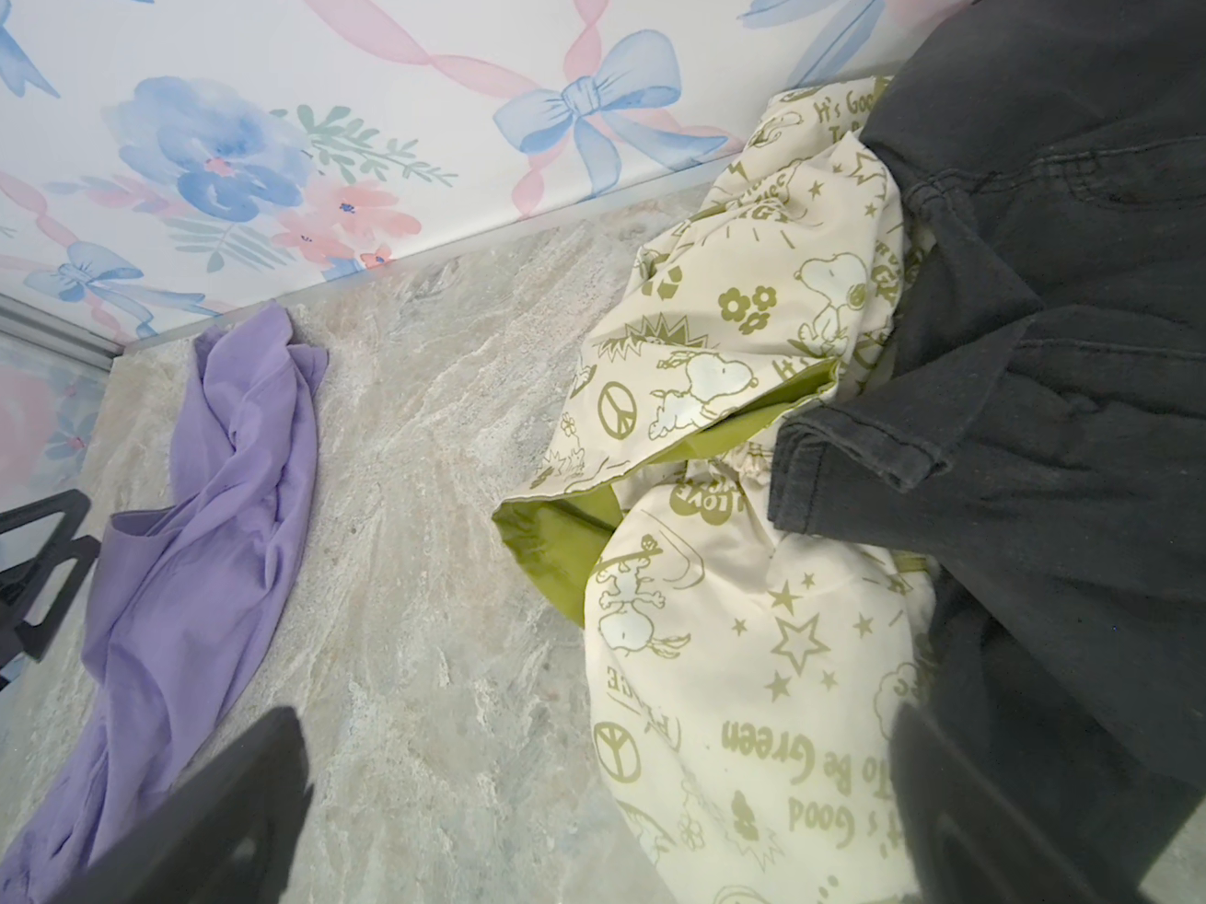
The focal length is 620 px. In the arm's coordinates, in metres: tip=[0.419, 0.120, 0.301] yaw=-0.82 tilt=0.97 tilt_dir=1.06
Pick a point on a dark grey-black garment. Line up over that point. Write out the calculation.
Dark grey-black garment: at (1190, 436)
Spot straight below the gripper: (788, 712)
Error right in the picture: about 0.169 m
Error up in the picture: about 0.094 m
Picture right, in the arm's axes = (cos(yaw), sin(yaw)) = (cos(-0.82), sin(-0.82)) = (0.682, -0.731)
Picture up, in the arm's axes = (-sin(yaw), cos(yaw)) = (0.731, 0.682)
Move = error right * picture right + error up * picture up = 0.169 * (0.682, -0.731) + 0.094 * (0.731, 0.682) = (0.184, -0.059) m
New position = tip + move = (0.419, 0.120) + (0.184, -0.059) = (0.603, 0.061) m
Length of the move = sqrt(0.184^2 + (-0.059)^2) = 0.193 m
Lined up already (within 0.02 m)? 0.193 >= 0.02, so no
